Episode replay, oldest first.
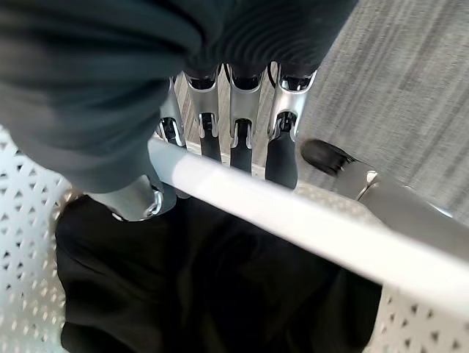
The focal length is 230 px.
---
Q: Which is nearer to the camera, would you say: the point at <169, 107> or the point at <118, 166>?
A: the point at <118, 166>
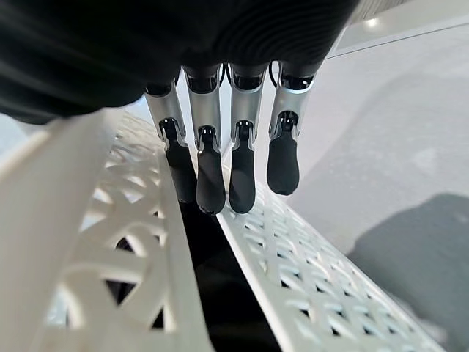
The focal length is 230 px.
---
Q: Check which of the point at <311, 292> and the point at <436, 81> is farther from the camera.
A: the point at <436, 81>
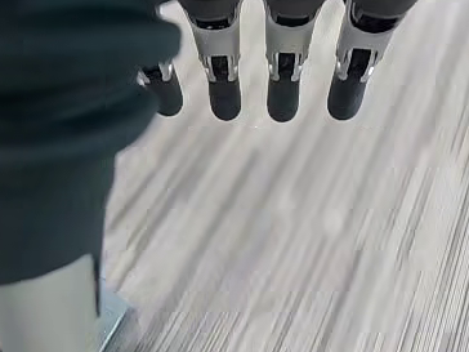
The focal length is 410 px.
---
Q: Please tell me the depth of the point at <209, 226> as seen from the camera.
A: 0.805 m
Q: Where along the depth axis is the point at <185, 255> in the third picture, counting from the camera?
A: 0.778 m
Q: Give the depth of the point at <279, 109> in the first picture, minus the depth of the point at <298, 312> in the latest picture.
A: -0.583 m
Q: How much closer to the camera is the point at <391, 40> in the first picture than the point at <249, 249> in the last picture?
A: 0.250 m
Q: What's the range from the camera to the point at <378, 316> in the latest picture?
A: 0.676 m
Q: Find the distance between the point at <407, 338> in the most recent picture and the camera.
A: 0.653 m
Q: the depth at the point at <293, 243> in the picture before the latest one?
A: 0.116 m
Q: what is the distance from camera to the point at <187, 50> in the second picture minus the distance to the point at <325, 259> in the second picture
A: -0.056 m
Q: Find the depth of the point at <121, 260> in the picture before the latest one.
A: 0.060 m
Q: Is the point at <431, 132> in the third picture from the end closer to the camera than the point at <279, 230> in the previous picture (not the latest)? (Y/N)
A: N
